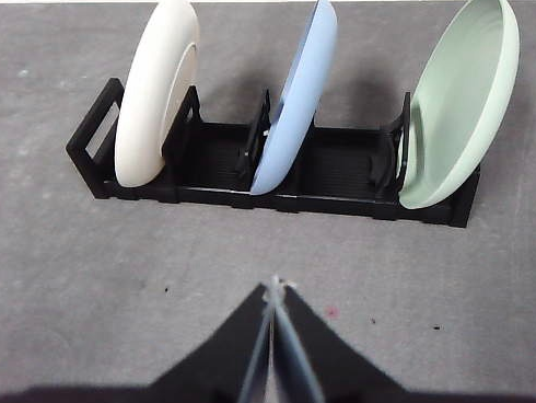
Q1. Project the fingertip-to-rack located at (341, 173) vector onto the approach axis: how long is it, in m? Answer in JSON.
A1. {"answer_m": 0.393}

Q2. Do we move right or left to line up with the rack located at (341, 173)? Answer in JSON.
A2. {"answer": "right"}

